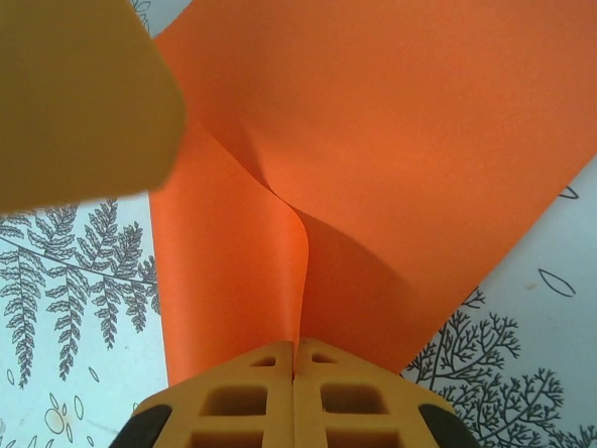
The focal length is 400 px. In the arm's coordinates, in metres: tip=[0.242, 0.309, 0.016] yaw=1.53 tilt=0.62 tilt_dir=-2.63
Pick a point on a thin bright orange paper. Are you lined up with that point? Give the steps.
Thin bright orange paper: at (412, 115)
Going straight down, the gripper lands at: (297, 358)
Gap right in the image ≈ 0.029 m
Gap up in the image ≈ 0.055 m
Image right, in the arm's axes = (cos(yaw), sin(yaw)) = (cos(1.53), sin(1.53)) = (0.041, 0.999)
Image up, in the arm's axes = (-sin(yaw), cos(yaw)) = (-0.999, 0.041)
Move = gap right * image right + gap up * image up = 0.029 * (0.041, 0.999) + 0.055 * (-0.999, 0.041) = (-0.054, 0.031) m
Goal = tip + move = (0.242, 0.309) + (-0.054, 0.031) = (0.188, 0.340) m
Length of the move = sqrt((-0.054)^2 + 0.031^2) = 0.062 m
Lined up (within 0.02 m)? 0.062 >= 0.02, so no
